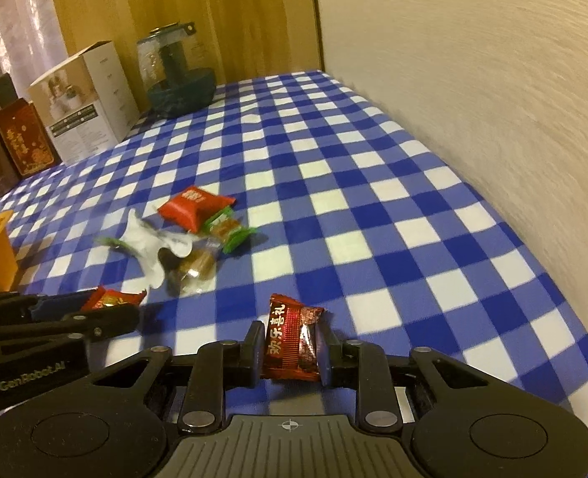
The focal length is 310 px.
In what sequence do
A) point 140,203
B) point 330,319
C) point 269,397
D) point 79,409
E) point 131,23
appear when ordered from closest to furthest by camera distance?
point 79,409, point 269,397, point 330,319, point 140,203, point 131,23

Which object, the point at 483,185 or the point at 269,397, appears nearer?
the point at 269,397

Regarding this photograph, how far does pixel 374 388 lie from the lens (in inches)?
2.65

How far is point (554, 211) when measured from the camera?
6.34 inches

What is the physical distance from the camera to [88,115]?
16.11 inches

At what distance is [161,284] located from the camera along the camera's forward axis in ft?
0.643

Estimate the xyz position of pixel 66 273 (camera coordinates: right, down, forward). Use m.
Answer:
(-0.221, 0.031, 0.243)

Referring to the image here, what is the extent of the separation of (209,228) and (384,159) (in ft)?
0.605

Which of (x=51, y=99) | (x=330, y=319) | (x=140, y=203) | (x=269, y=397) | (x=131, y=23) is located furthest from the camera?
(x=131, y=23)

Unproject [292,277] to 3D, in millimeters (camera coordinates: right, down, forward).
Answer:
(-1, 26, 207)

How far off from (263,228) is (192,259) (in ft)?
0.209

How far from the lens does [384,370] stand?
0.075 m

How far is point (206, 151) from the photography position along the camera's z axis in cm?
36.7

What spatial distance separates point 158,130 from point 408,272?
1.458ft

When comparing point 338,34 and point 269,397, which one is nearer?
point 269,397

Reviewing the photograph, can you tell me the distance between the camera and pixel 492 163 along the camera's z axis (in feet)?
0.724

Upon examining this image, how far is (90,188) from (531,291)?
0.499 meters

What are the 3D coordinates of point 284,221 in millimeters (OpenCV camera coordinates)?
(-7, -14, 249)

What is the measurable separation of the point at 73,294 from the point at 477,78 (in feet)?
1.150

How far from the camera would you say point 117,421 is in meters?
0.048

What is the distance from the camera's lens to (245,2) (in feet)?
1.529

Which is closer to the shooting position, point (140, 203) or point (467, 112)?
point (467, 112)

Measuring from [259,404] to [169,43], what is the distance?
1.666 feet
